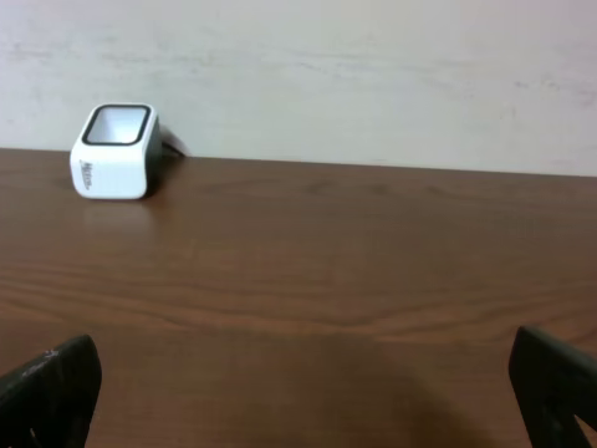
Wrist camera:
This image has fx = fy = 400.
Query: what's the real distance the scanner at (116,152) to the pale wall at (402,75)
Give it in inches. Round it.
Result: 15 in
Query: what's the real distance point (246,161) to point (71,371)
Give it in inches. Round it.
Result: 21 in
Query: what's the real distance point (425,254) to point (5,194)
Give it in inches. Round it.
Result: 20 in
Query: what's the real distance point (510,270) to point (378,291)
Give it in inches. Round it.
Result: 6 in
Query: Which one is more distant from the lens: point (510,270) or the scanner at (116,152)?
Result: the scanner at (116,152)
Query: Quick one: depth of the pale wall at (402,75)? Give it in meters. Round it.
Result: 0.54 m
